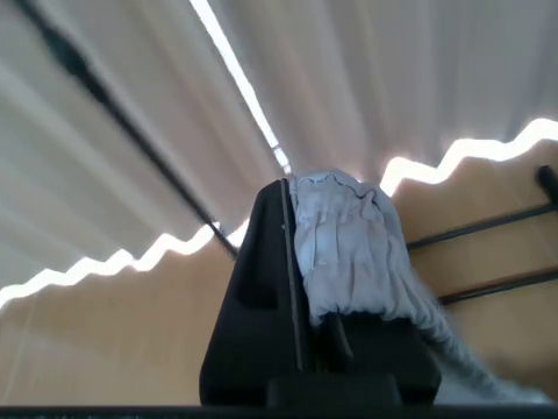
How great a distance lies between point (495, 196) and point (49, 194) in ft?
3.939

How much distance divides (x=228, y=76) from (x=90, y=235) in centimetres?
73.1

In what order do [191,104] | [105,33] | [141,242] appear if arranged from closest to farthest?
[105,33]
[191,104]
[141,242]

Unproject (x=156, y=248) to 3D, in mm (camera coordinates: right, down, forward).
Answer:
(-416, 130, 1251)

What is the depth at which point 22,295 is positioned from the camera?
4.599ft

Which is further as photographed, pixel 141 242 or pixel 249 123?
pixel 141 242

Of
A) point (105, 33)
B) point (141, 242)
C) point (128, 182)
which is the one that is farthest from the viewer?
point (141, 242)

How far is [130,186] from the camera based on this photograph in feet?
3.361

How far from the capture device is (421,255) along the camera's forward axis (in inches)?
39.36

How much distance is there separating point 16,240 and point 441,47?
1296mm

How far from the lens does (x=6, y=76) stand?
28.70 inches

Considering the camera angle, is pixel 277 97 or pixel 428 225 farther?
pixel 428 225

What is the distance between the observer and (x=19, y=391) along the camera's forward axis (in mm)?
1198

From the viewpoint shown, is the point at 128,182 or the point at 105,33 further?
the point at 128,182

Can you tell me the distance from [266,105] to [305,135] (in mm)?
131

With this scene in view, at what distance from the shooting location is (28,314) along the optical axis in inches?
52.67

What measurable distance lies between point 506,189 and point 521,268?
0.720 feet

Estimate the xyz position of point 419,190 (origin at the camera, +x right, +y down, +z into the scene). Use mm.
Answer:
(390, -54, 1082)

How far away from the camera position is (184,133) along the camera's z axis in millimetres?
875

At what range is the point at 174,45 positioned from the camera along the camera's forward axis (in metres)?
0.719

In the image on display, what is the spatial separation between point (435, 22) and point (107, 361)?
4.067ft

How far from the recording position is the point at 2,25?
650mm

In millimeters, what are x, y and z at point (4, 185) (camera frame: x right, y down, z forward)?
(-729, -63, 964)
